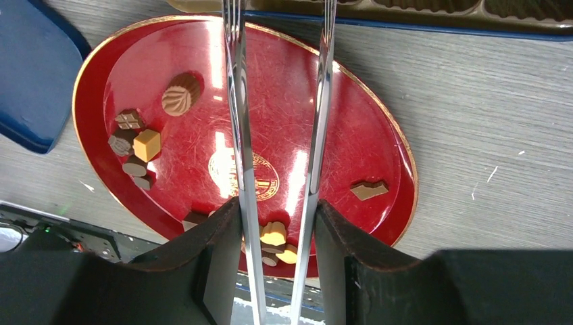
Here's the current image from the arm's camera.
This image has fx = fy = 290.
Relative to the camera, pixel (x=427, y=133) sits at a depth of two hundred eleven millimetres.
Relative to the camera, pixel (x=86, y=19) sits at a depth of two hundred ten millimetres.
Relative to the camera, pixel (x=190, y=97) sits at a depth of two hundred sixteen millimetres.
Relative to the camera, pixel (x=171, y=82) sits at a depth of two hundred twenty millimetres.
